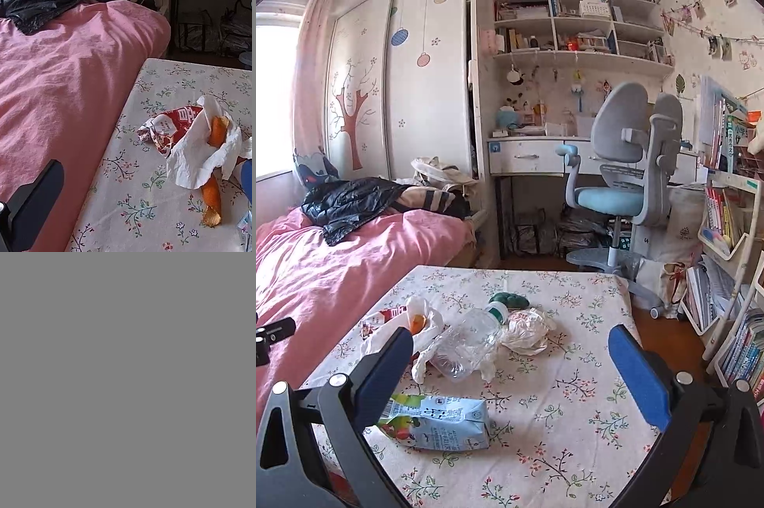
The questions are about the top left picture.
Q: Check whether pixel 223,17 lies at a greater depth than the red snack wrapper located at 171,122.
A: Yes.
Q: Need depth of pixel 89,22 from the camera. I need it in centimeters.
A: 59.3 cm.
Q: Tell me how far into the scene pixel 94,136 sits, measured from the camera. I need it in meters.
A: 0.324 m.
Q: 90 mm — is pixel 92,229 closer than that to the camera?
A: No.
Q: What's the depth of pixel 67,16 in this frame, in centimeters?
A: 59.0 cm.
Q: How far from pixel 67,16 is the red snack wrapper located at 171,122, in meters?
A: 0.492 m.
